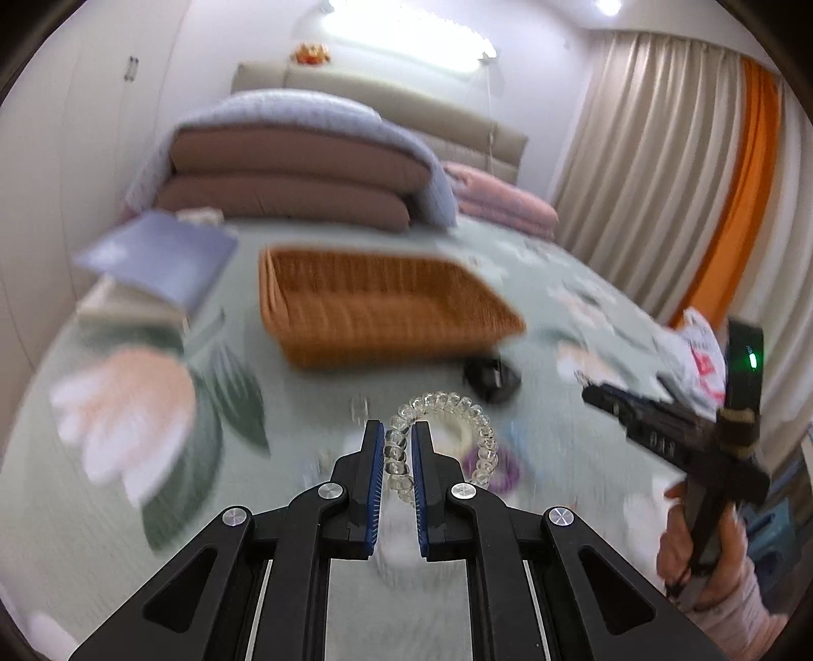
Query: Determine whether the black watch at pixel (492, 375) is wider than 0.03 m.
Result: yes
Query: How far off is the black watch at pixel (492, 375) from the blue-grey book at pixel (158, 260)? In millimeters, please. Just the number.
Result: 422
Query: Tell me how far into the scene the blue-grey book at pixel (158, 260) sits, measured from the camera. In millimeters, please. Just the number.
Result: 297
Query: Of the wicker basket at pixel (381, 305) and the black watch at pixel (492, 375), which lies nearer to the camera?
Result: black watch
